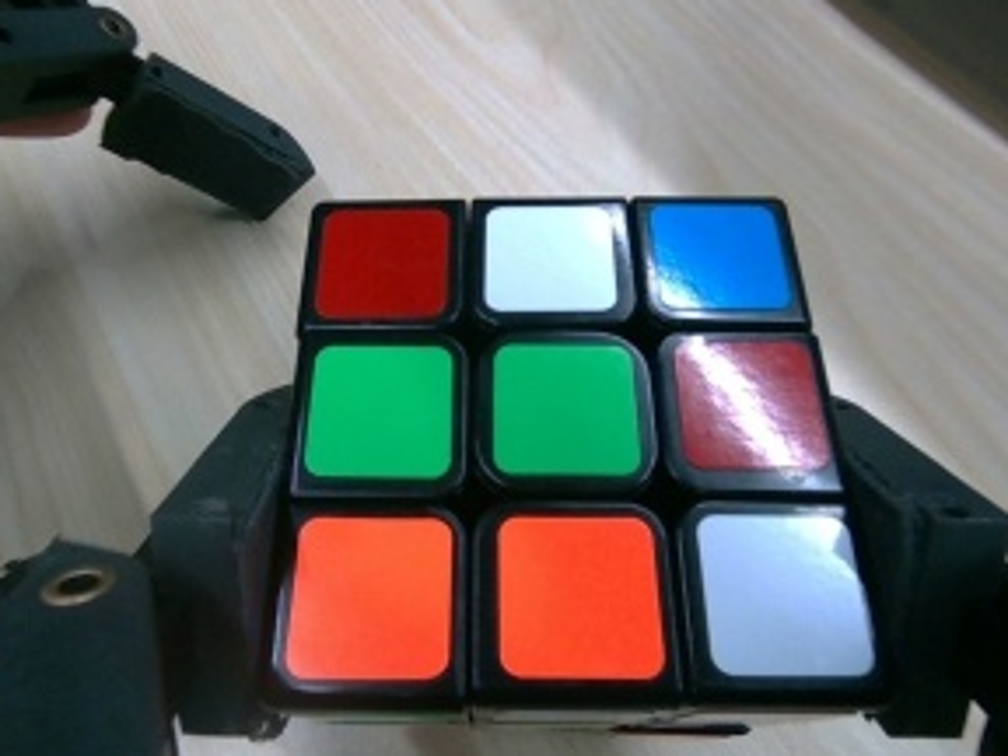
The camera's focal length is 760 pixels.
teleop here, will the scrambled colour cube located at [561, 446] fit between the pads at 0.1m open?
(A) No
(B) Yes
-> B
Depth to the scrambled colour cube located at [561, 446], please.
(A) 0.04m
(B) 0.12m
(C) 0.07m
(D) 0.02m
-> C
